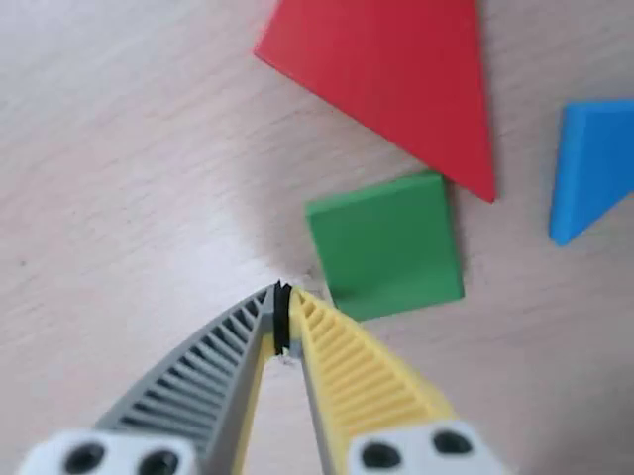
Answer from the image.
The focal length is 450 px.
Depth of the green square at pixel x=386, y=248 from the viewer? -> The green square at pixel x=386, y=248 sits about 4.9 inches away.
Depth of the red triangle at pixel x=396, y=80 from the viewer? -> The red triangle at pixel x=396, y=80 sits about 4.1 inches away.
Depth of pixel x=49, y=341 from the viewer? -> Pixel x=49, y=341 sits about 5.9 inches away.
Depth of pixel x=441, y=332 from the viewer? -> Pixel x=441, y=332 sits about 5.5 inches away.
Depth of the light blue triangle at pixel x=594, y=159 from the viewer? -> The light blue triangle at pixel x=594, y=159 sits about 4.3 inches away.
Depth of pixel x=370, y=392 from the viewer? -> Pixel x=370, y=392 sits about 3.5 inches away.
